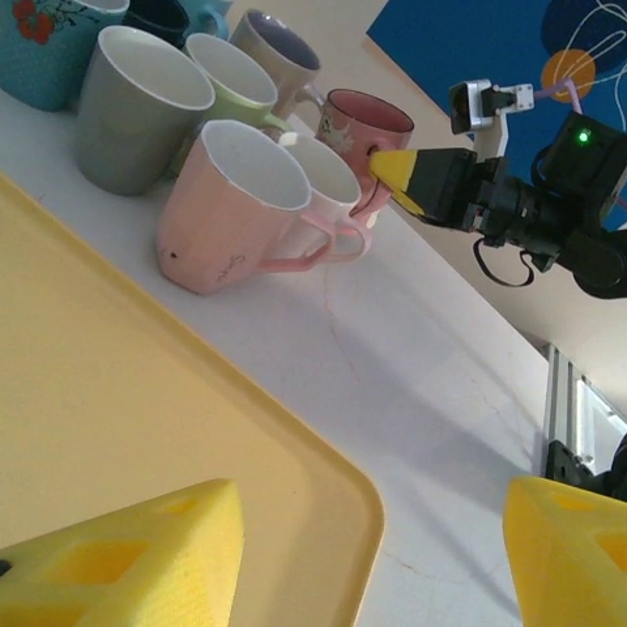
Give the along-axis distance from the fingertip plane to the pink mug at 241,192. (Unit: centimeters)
approximately 24.6 cm
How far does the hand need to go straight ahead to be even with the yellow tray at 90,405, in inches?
approximately 6.7 in
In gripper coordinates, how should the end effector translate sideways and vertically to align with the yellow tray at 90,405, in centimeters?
left: 15.9 cm; down: 10.2 cm
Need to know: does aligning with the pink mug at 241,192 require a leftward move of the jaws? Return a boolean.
true
